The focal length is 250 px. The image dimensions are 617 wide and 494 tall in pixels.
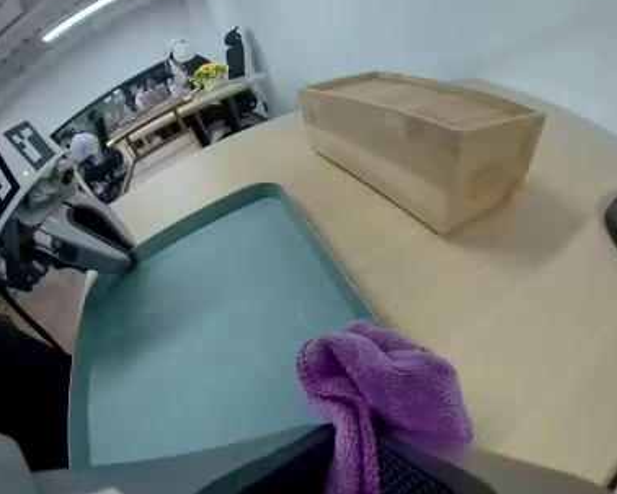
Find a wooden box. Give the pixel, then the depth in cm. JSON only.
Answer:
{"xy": [423, 134], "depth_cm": 14.2}

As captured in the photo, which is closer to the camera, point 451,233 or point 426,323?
point 426,323

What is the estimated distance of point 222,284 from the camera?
0.195m

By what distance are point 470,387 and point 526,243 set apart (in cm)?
12.9

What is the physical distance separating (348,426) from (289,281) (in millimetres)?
112

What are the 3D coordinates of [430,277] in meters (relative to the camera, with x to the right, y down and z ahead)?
(0.081, 0.018, 0.150)

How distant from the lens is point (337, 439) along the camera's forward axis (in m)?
0.077

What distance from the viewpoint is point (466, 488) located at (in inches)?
1.29

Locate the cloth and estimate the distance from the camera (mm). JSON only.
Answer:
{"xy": [384, 383], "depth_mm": 85}

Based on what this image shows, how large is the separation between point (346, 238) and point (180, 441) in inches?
7.19

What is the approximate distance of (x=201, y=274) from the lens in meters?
0.211

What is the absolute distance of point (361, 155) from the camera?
0.221m

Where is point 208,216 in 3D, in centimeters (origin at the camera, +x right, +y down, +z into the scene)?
(-10.5, -3.5, 26.4)

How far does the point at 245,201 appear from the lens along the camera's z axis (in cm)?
27.0

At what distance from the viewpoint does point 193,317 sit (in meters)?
0.180

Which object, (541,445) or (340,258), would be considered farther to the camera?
(340,258)

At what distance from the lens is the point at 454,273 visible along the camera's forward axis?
148 mm

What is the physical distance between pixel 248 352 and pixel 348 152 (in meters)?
0.199
